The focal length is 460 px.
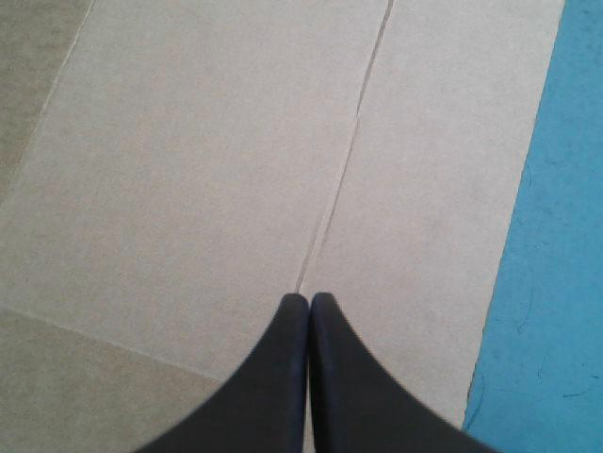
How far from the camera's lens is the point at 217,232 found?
0.273 meters

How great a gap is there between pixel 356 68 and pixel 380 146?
53 mm

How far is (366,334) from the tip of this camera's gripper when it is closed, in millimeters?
144

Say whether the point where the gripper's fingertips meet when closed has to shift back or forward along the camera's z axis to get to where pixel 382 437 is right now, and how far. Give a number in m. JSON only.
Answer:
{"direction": "back", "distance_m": 0.060}

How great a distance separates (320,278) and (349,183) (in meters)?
0.058

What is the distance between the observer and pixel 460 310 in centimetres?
25.7

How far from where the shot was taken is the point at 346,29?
0.298 m

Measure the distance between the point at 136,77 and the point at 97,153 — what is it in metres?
0.054

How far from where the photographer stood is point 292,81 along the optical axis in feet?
0.957

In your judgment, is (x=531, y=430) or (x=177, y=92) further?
(x=177, y=92)

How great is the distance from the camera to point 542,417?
0.245 metres

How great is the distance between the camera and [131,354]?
0.261 metres

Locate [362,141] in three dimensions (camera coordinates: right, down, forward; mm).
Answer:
(37, -38, 281)

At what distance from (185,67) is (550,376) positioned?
10.86 inches

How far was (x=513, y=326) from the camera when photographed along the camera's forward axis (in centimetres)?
25.5

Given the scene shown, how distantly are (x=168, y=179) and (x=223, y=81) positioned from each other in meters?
0.071

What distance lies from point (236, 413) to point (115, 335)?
0.722ft

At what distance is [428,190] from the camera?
27.2 cm

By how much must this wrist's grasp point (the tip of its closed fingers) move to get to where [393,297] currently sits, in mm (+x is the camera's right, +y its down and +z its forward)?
(50, 20, 138)

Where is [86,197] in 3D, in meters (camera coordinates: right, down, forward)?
(-0.129, -0.004, 0.281)

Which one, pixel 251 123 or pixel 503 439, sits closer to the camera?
pixel 503 439

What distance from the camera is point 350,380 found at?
7.9 centimetres

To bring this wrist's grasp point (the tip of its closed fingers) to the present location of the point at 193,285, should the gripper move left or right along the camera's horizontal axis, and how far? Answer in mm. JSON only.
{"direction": "left", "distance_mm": 63}

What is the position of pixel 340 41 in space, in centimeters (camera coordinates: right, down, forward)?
(2.5, -10.3, 29.6)
